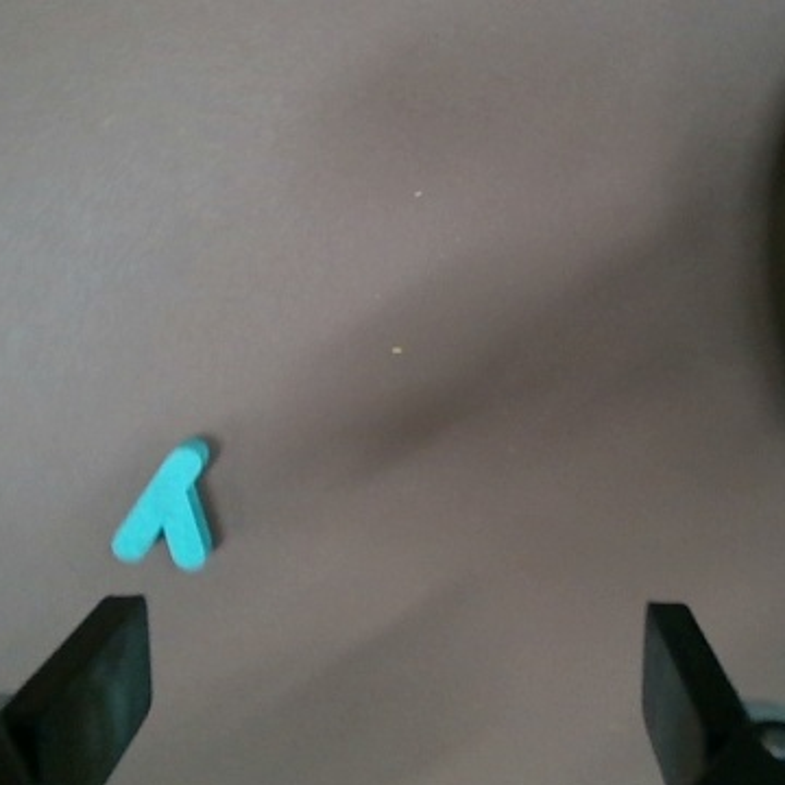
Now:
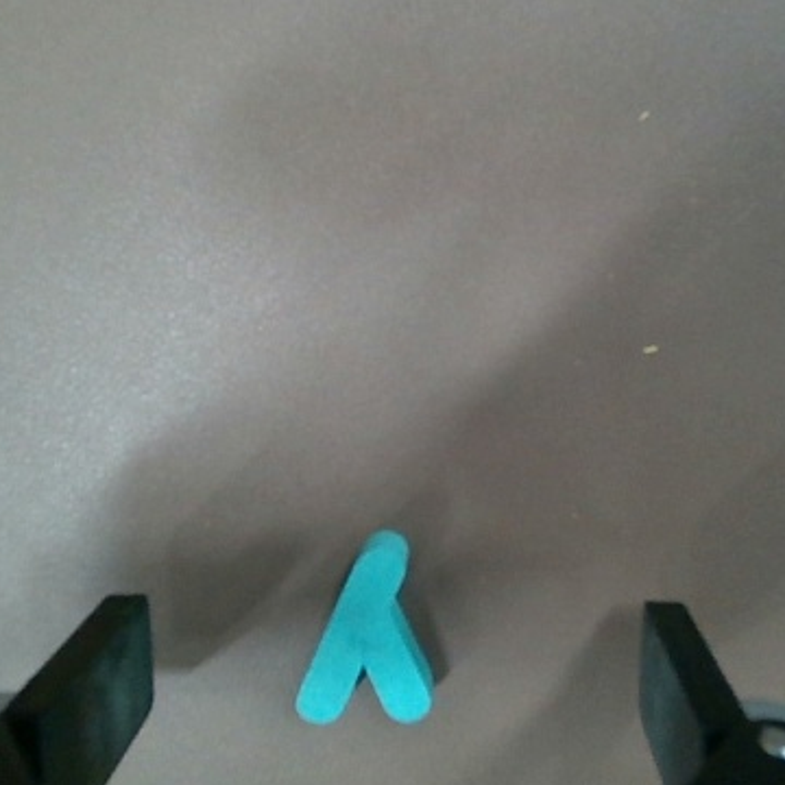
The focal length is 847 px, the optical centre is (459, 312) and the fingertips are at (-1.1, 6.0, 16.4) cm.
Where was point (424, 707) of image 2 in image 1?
[201, 561]
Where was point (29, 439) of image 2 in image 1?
out of view
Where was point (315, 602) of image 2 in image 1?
[137, 479]
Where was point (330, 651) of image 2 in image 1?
[140, 513]
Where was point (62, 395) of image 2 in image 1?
out of view
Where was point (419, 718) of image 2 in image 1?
[197, 568]
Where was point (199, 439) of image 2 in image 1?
[74, 354]
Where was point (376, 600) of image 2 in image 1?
[178, 484]
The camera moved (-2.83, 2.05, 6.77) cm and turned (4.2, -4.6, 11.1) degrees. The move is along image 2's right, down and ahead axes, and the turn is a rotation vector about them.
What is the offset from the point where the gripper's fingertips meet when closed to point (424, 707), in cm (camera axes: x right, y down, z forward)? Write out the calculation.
Match in image 1: (201, 561)
Lens distortion: small
With the camera's turn undone = (201, 561) rotated by (-4.2, 4.6, -11.1) degrees = (326, 664)
Parallax in x = 326 - 424 = -98 px
Pixels from centre = 326 - 459 = -133 px
Depth = (focal length · move right - pixels from centre · move ahead) / parallax = (847 · (-2.83) - (-133) · 6.77) / (-98) = (-2397.01 - (-900.41)) / (-98) = -1496.6 / (-98) = 15.3 cm
Right of the camera = (x - centre x) · depth / focal length = (424 - 459) · 15.3 / 847 = -0.6 cm
Down from the camera = (y - centre y) · depth / focal length = (707 - 312) · 15.3 / 847 = 7.1 cm
From the fingertips = (right, down, depth) - fingertips = (-0.6, 7.1, 15.3) - (-1.1, 6.0, 16.4) = (0.5, 1.1, -1.1) cm
If I closed now, would that point be between the fingertips? maybe
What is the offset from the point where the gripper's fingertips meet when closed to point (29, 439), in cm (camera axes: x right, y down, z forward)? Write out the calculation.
Match in image 1: out of view, so can't triangulate
Depth ≈ 14.8 cm
Right of the camera = (x - centre x) · depth / focal length = (29 - 459) · 14.8 / 847 = -7.5 cm
Down from the camera = (y - centre y) · depth / focal length = (439 - 312) · 14.8 / 847 = 2.2 cm
From the fingertips = (right, down, depth) - fingertips = (-7.5, 2.2, 14.8) - (-1.1, 6.0, 16.4) = (-6.4, -3.8, -1.6) cm
If I closed now, would that point be between the fingertips? no
